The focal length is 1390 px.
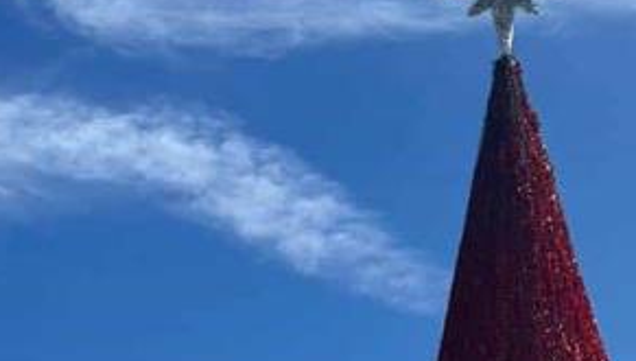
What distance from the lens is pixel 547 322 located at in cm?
1433

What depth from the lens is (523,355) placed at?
1412 centimetres

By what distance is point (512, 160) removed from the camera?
51.2ft

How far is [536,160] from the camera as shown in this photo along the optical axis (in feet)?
51.3

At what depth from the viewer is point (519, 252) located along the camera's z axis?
1482cm

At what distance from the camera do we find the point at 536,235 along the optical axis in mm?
14948

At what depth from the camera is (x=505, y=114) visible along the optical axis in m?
16.1

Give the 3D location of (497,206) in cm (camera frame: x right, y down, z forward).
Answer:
(198, 29, 1531)

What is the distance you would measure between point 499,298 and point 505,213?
1094mm

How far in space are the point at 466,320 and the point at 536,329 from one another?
32.5 inches

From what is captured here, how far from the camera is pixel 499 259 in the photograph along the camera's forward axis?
14879mm

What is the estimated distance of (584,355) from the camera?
14.4 metres

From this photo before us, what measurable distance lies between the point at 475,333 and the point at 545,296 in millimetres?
838

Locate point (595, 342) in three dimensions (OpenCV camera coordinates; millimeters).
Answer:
(2967, 1726, 14651)

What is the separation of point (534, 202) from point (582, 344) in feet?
5.67

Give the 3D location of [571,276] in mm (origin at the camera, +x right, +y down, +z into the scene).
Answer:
(2750, 1040, 14915)

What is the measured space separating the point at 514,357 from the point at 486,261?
1280mm
